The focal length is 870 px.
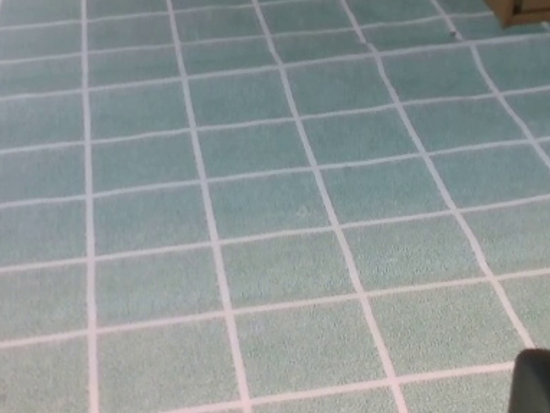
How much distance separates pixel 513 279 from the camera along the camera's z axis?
1.014 ft

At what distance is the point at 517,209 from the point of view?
33.9 centimetres

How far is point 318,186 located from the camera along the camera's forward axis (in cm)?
35.4

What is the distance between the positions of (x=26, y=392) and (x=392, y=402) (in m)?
0.12

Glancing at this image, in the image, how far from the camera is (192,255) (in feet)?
1.06

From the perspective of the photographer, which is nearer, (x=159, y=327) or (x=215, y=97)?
(x=159, y=327)

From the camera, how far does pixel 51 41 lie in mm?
456

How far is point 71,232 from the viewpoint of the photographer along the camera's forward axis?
336 millimetres

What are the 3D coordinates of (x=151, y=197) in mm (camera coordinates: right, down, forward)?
(-49, -3, 351)

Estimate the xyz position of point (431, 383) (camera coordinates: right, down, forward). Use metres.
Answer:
(0.049, 0.055, 0.274)

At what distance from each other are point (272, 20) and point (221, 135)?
0.11 meters

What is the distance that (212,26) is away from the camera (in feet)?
1.51

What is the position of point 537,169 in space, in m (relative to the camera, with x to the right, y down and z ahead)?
(0.106, -0.015, 0.358)

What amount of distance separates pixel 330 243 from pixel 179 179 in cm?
7.4

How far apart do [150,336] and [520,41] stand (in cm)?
25.2

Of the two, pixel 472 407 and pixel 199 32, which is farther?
pixel 199 32

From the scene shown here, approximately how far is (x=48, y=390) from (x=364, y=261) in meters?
0.12

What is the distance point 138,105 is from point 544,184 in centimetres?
18.2

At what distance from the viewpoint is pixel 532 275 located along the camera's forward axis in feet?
1.02

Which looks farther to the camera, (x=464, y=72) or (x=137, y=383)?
(x=464, y=72)

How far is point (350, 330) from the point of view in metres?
0.29
